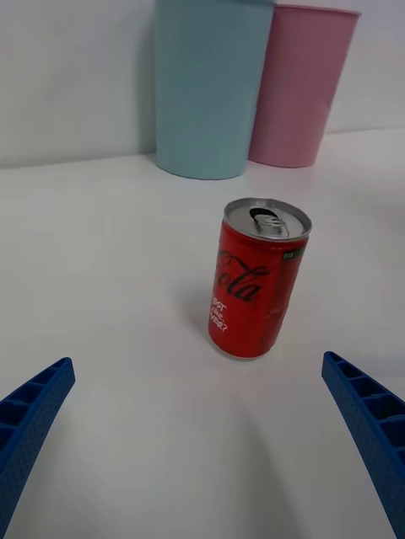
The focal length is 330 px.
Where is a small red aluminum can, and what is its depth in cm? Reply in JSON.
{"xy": [256, 290], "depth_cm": 19.8}
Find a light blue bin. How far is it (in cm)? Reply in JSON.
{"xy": [209, 83], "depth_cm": 42.8}
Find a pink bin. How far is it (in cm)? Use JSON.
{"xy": [301, 83], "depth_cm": 50.1}
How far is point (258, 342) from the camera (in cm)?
22.7
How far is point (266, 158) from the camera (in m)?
0.580
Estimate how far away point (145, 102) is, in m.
0.543
